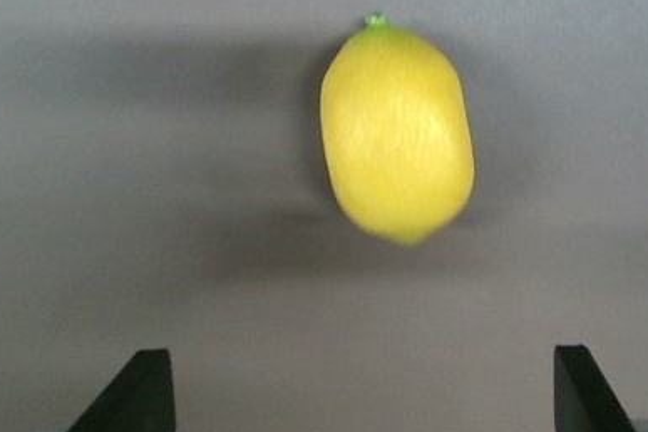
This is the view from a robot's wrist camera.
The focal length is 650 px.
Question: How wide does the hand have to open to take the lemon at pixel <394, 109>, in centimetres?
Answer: About 5.7 cm

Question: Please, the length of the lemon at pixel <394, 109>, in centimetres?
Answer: About 10.0 cm

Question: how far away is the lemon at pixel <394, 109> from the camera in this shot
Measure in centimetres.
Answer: About 24.6 cm

